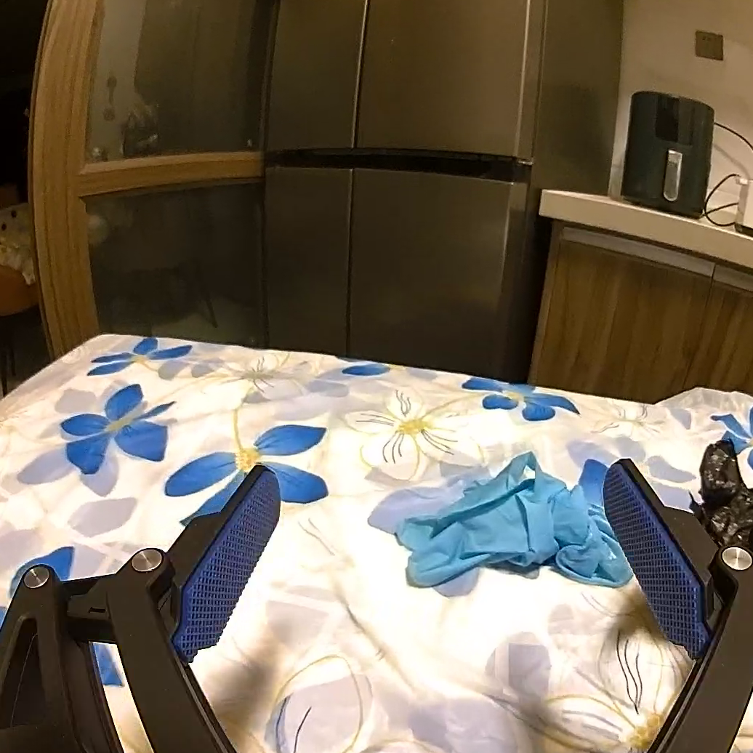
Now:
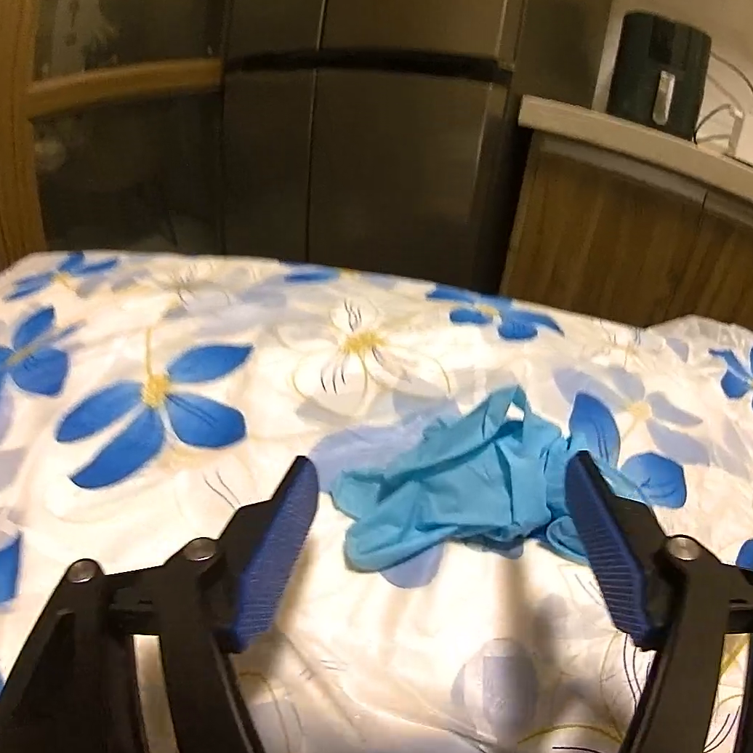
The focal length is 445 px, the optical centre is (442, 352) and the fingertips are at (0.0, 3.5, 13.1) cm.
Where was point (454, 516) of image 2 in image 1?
[487, 547]
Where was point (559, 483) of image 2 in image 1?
[564, 520]
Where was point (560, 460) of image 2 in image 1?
[563, 503]
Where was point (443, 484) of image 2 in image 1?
[479, 524]
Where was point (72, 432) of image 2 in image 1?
[178, 488]
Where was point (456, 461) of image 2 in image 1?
[487, 506]
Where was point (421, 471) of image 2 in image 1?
[462, 514]
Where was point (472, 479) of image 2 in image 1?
[500, 520]
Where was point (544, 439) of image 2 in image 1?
[551, 490]
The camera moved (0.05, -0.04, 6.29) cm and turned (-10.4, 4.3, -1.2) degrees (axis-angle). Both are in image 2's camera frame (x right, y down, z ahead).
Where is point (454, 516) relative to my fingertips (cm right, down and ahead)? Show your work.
Match in image 1: (487, 547)
Lens distortion: too large to triangulate
Depth by eye: about 14.0 cm
Right of the camera: about 0.4 cm
Down from the camera: about 5.4 cm
From the fingertips = (right, down, depth) - fingertips = (0.4, 5.4, 14.0) - (0.0, 3.5, 13.1) = (0.4, 1.9, 0.9) cm
Would closing now pinch that exact spot? no
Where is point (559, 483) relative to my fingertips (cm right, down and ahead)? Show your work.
Match in image 1: (564, 520)
Lens distortion: too large to triangulate
Depth by eye: about 14.3 cm
Right of the camera: about 4.0 cm
Down from the camera: about 4.5 cm
From the fingertips = (right, down, depth) - fingertips = (4.0, 4.5, 14.3) - (0.0, 3.5, 13.1) = (4.0, 1.0, 1.2) cm
Would closing now pinch that exact spot? maybe
